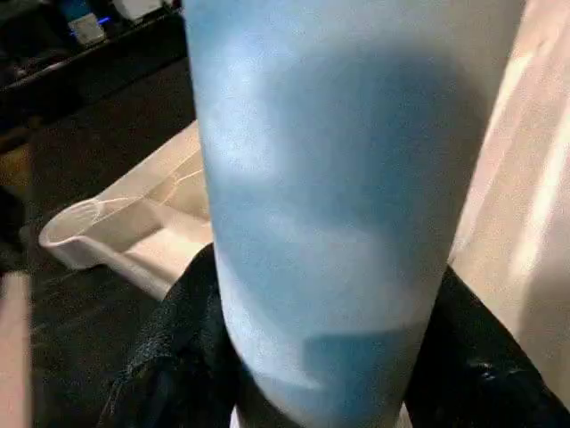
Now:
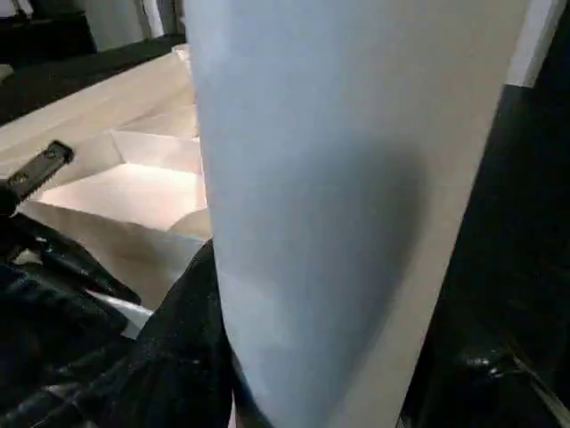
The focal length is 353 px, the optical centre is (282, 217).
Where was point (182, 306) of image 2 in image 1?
on the gripper
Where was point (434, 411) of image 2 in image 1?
on the gripper
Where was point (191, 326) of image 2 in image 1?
on the gripper
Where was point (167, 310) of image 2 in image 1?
on the gripper
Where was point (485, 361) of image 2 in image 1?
on the gripper
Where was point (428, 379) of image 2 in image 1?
on the gripper
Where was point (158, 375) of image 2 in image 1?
on the gripper
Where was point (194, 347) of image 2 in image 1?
on the gripper
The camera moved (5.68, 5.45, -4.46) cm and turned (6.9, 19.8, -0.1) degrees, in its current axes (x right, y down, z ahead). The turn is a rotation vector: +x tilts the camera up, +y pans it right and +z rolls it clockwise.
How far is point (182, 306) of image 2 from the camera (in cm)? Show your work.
Match in image 1: it moves with the camera, so can't triangulate
Estimated depth ≈ 7.0 cm
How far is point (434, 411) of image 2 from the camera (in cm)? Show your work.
Match in image 1: it moves with the camera, so can't triangulate
Estimated depth ≈ 7.1 cm
